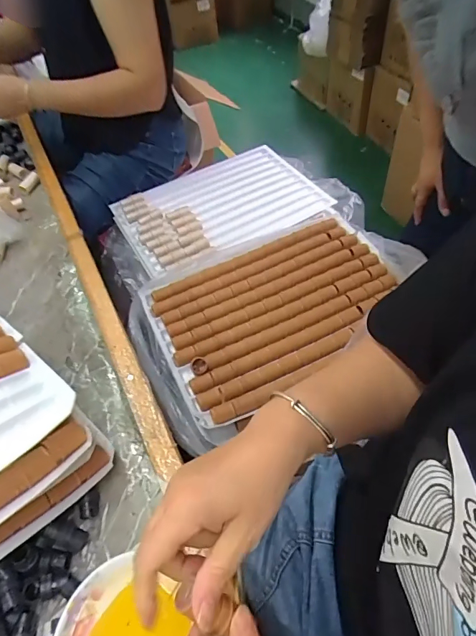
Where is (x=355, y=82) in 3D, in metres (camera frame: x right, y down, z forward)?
(0.601, -1.197, 2.044)

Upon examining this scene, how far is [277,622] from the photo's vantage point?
40.6 centimetres

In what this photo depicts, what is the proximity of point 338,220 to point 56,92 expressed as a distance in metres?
0.621

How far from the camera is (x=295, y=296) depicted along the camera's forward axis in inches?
28.28

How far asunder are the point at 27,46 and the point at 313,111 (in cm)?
158.9

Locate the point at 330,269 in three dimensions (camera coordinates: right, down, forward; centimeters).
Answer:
(17.3, -9.0, 74.6)

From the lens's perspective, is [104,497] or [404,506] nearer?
[404,506]

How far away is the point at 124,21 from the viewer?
780mm

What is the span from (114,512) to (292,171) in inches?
34.55

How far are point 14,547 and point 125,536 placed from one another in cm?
9.9

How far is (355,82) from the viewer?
6.707 feet

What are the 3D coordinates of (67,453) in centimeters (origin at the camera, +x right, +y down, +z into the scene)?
(-15.7, 12.5, 37.0)

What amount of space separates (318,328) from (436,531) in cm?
45.9

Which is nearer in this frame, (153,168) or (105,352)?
(105,352)

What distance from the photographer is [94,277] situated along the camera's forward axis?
1.955ft

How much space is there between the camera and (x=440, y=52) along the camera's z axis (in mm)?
385

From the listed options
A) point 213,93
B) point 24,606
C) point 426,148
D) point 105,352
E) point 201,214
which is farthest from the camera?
point 213,93

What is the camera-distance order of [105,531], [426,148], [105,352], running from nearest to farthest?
[105,531], [105,352], [426,148]

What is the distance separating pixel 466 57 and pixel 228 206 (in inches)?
25.90

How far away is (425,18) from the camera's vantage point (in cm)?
39.0

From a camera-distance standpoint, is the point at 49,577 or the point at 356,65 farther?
the point at 356,65

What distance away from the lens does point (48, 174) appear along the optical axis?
31.08 inches

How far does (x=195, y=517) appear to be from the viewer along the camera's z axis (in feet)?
0.811
